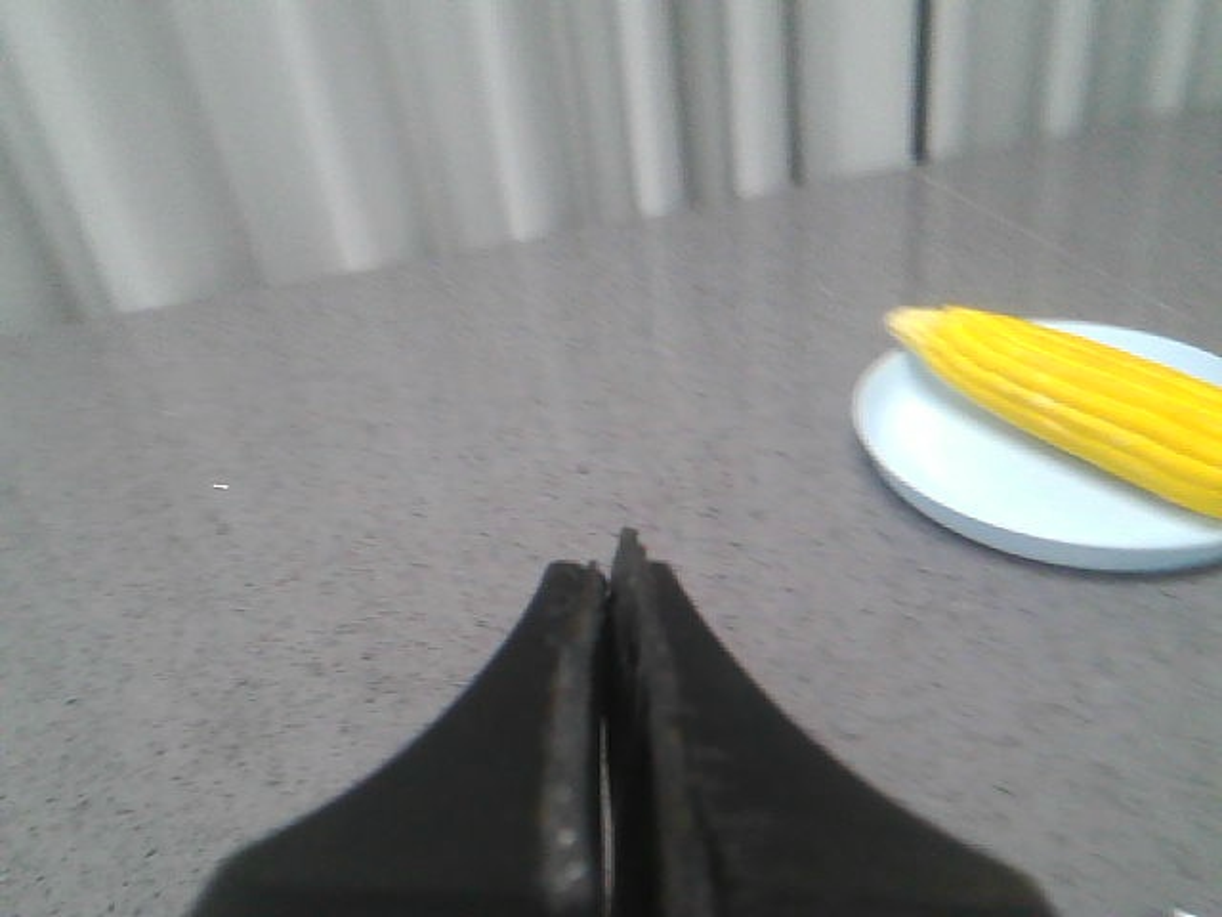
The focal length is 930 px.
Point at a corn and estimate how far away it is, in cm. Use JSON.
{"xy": [1138, 419], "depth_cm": 38.3}
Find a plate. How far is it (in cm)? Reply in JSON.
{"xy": [974, 472], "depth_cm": 42.0}
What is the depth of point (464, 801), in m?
0.067
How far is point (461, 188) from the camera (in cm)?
73.7
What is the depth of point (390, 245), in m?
0.741
